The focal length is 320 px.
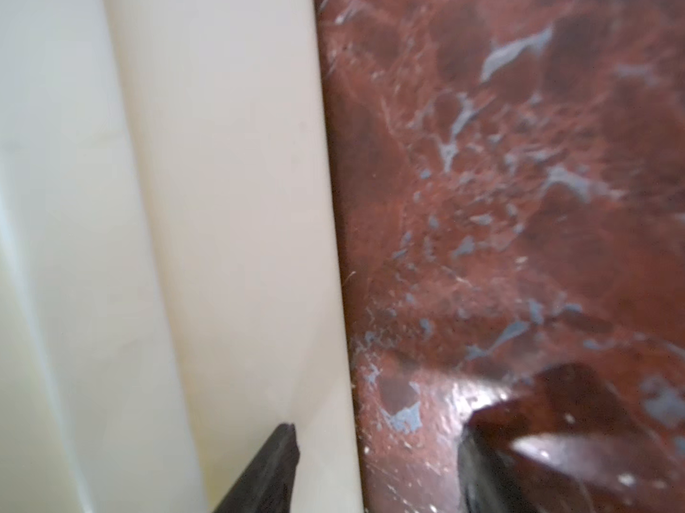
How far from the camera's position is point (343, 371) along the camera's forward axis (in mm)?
120

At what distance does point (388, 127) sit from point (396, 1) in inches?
1.12

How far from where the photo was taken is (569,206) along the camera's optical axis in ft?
0.209

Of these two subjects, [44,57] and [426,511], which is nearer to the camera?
[44,57]

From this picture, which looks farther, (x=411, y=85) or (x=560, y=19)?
(x=411, y=85)

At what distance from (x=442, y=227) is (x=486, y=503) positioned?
60mm

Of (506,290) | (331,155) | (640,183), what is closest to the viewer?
(640,183)

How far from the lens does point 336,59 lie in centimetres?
10.0

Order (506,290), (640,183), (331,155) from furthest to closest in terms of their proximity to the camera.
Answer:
(331,155) → (506,290) → (640,183)

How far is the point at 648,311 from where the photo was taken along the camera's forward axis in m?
0.058

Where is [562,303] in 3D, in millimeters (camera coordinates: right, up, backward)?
(50, -10, -68)

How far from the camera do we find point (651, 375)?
0.059 metres

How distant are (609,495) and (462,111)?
91 millimetres

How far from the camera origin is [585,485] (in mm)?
72

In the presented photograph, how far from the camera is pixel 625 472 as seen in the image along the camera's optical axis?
0.066 metres

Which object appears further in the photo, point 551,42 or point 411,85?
point 411,85

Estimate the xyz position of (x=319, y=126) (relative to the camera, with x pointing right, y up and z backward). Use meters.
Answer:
(-0.007, 0.038, -0.103)

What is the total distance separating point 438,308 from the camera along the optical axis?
3.60 inches

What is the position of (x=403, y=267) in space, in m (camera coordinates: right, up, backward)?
(0.019, -0.003, -0.098)

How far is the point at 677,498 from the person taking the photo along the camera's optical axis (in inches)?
2.36

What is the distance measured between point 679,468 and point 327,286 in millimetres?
94

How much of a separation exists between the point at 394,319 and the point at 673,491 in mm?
72

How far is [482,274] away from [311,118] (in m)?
0.066
